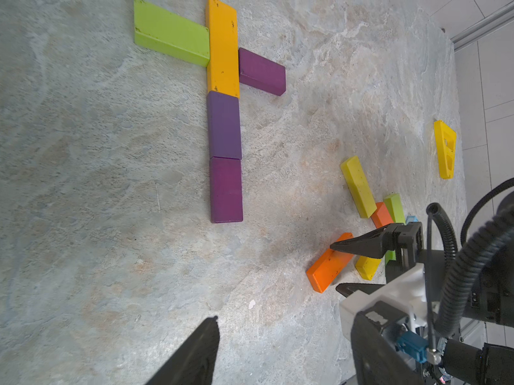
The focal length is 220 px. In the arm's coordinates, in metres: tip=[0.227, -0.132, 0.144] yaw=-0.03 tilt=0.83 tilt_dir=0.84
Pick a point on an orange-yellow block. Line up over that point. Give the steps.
Orange-yellow block: pixel (332, 261)
Going straight down, the gripper lands at: (205, 277)
Gap right in the picture: about 0.153 m
Gap up in the picture: about 0.004 m
Picture right, in the arm's axes = (cos(yaw), sin(yaw)) = (cos(-0.03), sin(-0.03)) = (1.000, -0.030)
Picture up, in the arm's axes = (-sin(yaw), cos(yaw)) = (0.030, 1.000)
Move = gap right * picture right + gap up * picture up = 0.153 * (1.000, -0.030) + 0.004 * (0.030, 1.000) = (0.153, -0.001) m
Target = tip + move = (0.227, -0.132) + (0.153, -0.001) = (0.380, -0.133) m
Distance to move = sqrt(0.153^2 + (-0.001)^2) = 0.153 m
Already lined up (within 0.02 m)? 0.153 >= 0.02, so no
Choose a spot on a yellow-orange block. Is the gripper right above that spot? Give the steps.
Yellow-orange block: pixel (221, 18)
Going straight down, the gripper lands at: (205, 277)
Gap right in the picture: about -0.001 m
Gap up in the picture: about 0.237 m
Picture right, in the arm's axes = (cos(yaw), sin(yaw)) = (cos(-0.03), sin(-0.03)) = (1.000, -0.030)
Picture up, in the arm's axes = (-sin(yaw), cos(yaw)) = (0.030, 1.000)
Move = gap right * picture right + gap up * picture up = -0.001 * (1.000, -0.030) + 0.237 * (0.030, 1.000) = (0.006, 0.237) m
Target = tip + move = (0.227, -0.132) + (0.006, 0.237) = (0.233, 0.105) m
Distance to move = sqrt(0.006^2 + 0.237^2) = 0.237 m
Lined up (within 0.02 m)? 0.237 >= 0.02, so no
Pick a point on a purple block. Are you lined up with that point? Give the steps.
Purple block: pixel (262, 74)
Going straight down, the gripper lands at: (205, 277)
Gap right in the picture: about 0.046 m
Gap up in the picture: about 0.200 m
Picture right, in the arm's axes = (cos(yaw), sin(yaw)) = (cos(-0.03), sin(-0.03)) = (1.000, -0.030)
Picture up, in the arm's axes = (-sin(yaw), cos(yaw)) = (0.030, 1.000)
Move = gap right * picture right + gap up * picture up = 0.046 * (1.000, -0.030) + 0.200 * (0.030, 1.000) = (0.052, 0.199) m
Target = tip + move = (0.227, -0.132) + (0.052, 0.199) = (0.279, 0.067) m
Distance to move = sqrt(0.052^2 + 0.199^2) = 0.206 m
Lined up (within 0.02 m)? 0.206 >= 0.02, so no
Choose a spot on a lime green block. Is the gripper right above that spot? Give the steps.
Lime green block: pixel (165, 32)
Going straight down, the gripper lands at: (205, 277)
Gap right in the picture: about -0.047 m
Gap up in the picture: about 0.199 m
Picture right, in the arm's axes = (cos(yaw), sin(yaw)) = (cos(-0.03), sin(-0.03)) = (1.000, -0.030)
Picture up, in the arm's axes = (-sin(yaw), cos(yaw)) = (0.030, 1.000)
Move = gap right * picture right + gap up * picture up = -0.047 * (1.000, -0.030) + 0.199 * (0.030, 1.000) = (-0.041, 0.200) m
Target = tip + move = (0.227, -0.132) + (-0.041, 0.200) = (0.186, 0.068) m
Distance to move = sqrt((-0.041)^2 + 0.200^2) = 0.204 m
Lined up (within 0.02 m)? 0.204 >= 0.02, so no
